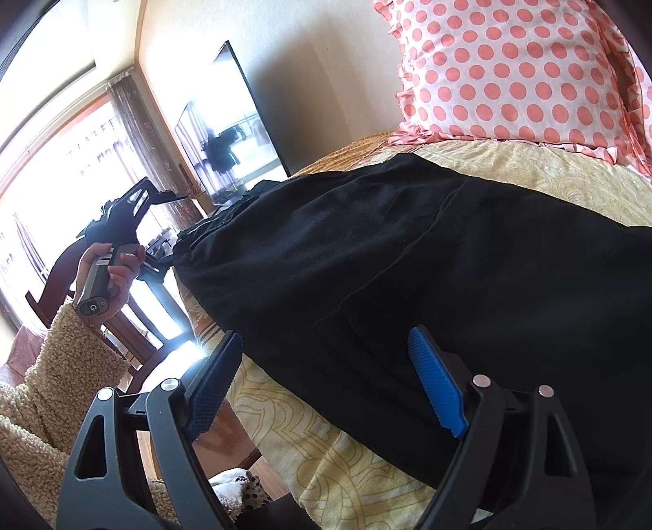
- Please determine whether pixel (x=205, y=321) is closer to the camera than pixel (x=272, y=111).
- yes
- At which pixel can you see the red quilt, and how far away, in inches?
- no red quilt visible
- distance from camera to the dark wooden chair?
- about 21.4 in
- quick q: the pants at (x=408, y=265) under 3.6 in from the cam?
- no
